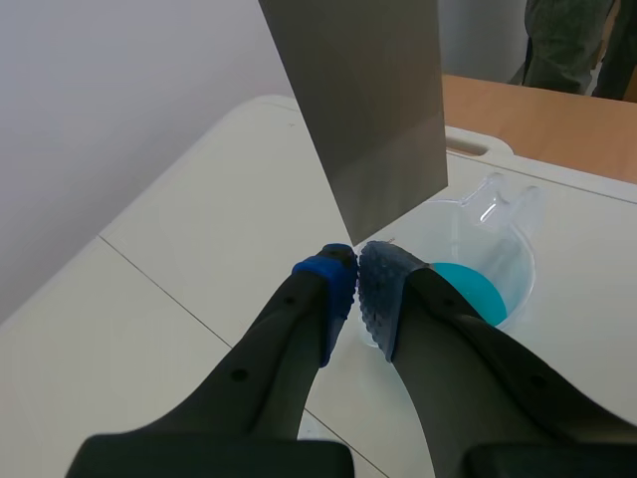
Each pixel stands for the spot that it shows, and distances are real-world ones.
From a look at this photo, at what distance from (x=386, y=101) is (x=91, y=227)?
61.9 cm

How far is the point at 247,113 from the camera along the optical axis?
1.758ft

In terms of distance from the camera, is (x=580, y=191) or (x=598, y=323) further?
(x=580, y=191)

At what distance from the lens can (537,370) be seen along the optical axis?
0.227 ft

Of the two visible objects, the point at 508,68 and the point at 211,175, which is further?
the point at 508,68

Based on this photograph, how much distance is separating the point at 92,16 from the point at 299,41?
0.561m

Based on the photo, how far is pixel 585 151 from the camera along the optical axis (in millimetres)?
585

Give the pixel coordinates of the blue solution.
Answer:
(469, 290)

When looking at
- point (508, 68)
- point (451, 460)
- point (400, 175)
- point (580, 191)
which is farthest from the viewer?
point (508, 68)

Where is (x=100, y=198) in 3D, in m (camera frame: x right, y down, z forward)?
(-0.341, -0.074, 0.598)

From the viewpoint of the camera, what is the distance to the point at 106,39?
52.2 centimetres

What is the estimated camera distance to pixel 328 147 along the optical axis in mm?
116

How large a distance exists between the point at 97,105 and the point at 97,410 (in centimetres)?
42.1

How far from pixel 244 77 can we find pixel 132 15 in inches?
8.04

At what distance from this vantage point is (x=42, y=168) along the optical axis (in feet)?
1.723

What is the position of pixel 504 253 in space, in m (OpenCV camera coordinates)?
(0.110, 0.004, 0.235)

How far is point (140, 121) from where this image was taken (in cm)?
59.8

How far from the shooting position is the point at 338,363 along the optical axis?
0.955 ft
